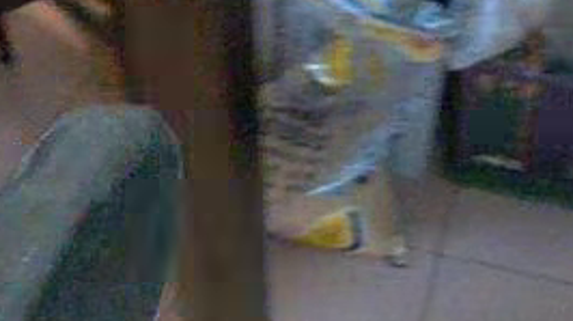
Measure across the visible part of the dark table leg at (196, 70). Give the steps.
Physical span ≈ 7.8 cm
Opposite edges: (131, 76), (252, 66)
Span in pixels = √((252 − 131)² + (76 − 66)²) = 121 px
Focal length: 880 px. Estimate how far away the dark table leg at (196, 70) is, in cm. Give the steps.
Distance = focal length × physical span / span in pixels = 880 × 7.8 / 121 = 56.7 cm
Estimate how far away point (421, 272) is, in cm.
105.0
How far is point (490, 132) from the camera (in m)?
1.126
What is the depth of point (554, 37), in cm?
111.3
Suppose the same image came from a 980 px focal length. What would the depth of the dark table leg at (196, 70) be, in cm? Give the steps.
Distance = focal length × physical span / span in pixels = 980 × 7.8 / 121 = 63.2 cm
